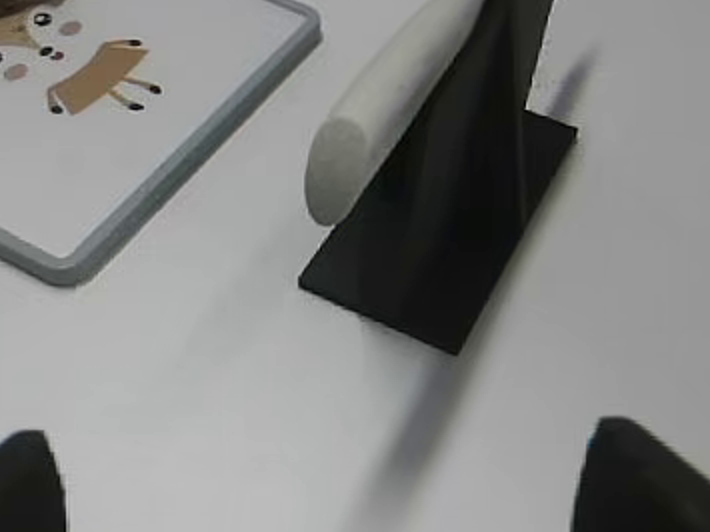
The left-right offset of the stand @ (461, 179) with respect to the end effector is 6.2cm to the right.
In the gripper's forward direction, the gap from the tips to the stand @ (461, 179) measures 29.8cm.
